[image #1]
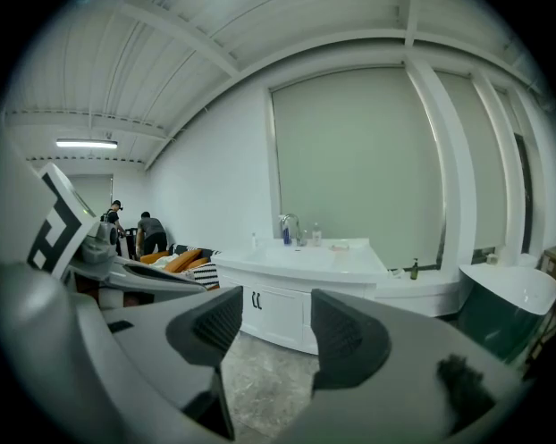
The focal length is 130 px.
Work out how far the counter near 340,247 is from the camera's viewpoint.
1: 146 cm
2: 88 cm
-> 2
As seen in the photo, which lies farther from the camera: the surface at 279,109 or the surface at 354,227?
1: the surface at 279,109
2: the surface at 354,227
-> 1
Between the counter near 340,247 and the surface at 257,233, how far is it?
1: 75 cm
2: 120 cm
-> 1
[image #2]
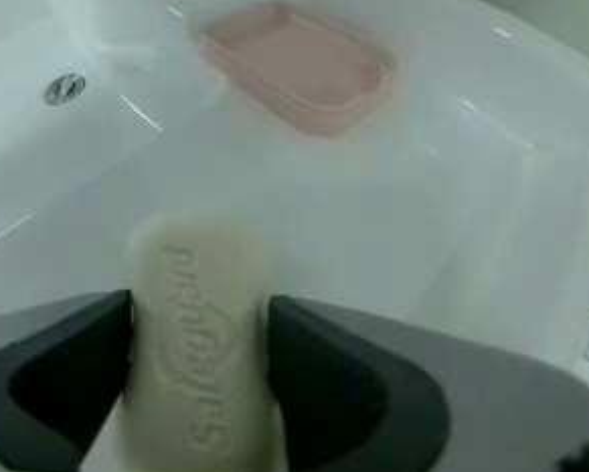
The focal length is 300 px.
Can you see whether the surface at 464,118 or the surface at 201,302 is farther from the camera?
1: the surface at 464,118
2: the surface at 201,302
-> 1
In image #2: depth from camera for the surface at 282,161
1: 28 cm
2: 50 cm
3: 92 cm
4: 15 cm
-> 4
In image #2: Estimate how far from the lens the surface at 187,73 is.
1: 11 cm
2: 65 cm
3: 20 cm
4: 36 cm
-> 3
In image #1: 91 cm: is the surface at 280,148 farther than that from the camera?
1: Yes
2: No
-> 1
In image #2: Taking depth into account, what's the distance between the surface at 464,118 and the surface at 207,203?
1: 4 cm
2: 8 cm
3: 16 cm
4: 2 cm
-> 3
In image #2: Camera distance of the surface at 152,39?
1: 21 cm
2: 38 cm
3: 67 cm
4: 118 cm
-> 1
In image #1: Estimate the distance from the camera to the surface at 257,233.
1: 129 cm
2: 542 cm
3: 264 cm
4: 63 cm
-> 1
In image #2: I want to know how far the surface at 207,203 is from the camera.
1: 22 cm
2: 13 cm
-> 2
